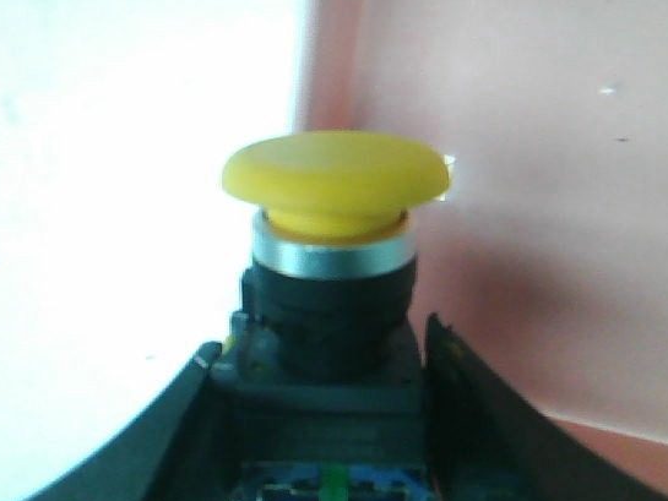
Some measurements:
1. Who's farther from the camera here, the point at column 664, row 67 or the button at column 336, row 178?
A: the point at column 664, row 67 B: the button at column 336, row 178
A: the point at column 664, row 67
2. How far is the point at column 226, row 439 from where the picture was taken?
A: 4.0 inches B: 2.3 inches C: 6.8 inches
A: 4.0 inches
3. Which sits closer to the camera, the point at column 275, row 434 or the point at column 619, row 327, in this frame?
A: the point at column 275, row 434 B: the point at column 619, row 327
A: the point at column 275, row 434
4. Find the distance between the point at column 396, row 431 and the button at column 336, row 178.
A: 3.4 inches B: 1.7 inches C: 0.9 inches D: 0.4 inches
B: 1.7 inches
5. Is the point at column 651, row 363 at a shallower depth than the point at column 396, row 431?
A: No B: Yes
A: No
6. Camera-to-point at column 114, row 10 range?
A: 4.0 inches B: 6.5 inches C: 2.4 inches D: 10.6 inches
D: 10.6 inches
